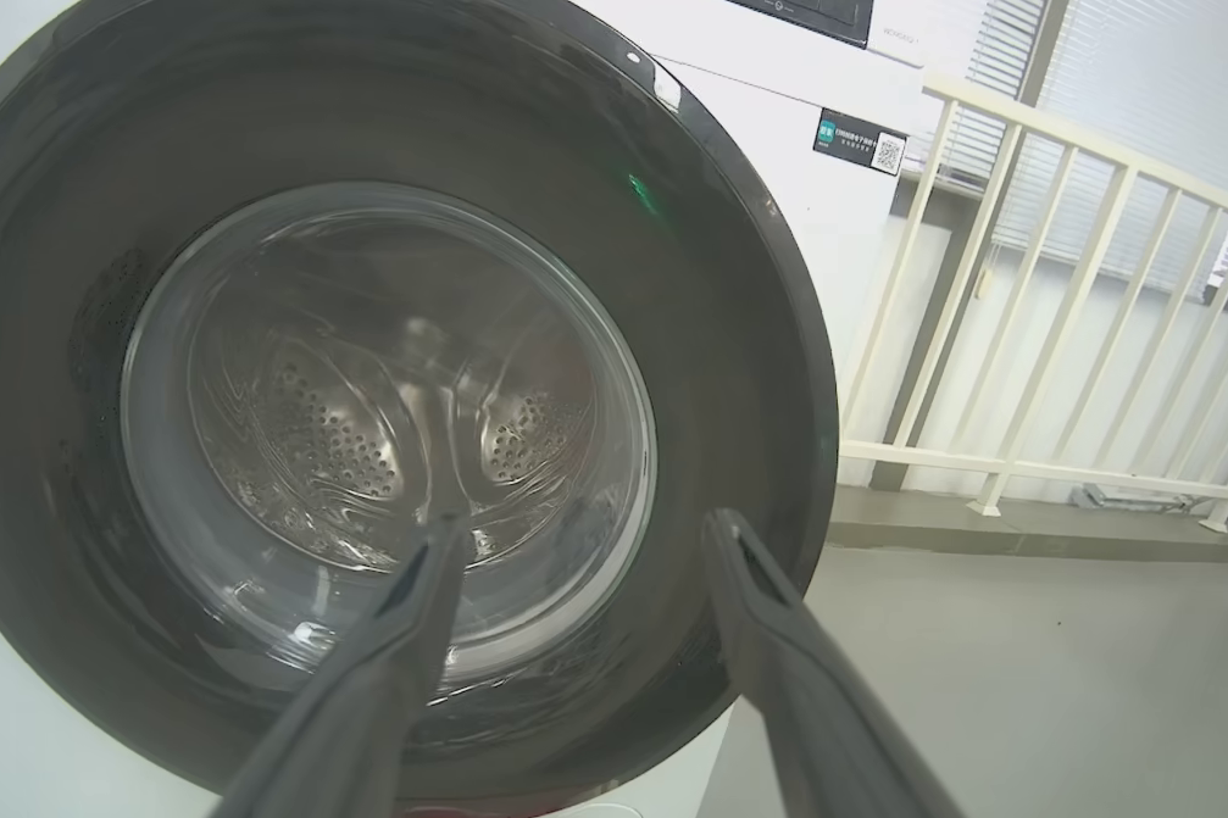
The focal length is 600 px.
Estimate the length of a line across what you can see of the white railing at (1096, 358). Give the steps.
Physical size ≈ 88.4 cm
Endpoints: (1048, 478), (1173, 168)
Size in the image = √((1173 − 1048)² + (478 − 168)²) = 334 px
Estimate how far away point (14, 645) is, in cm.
33.2
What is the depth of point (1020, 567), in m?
1.591
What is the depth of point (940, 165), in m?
1.417
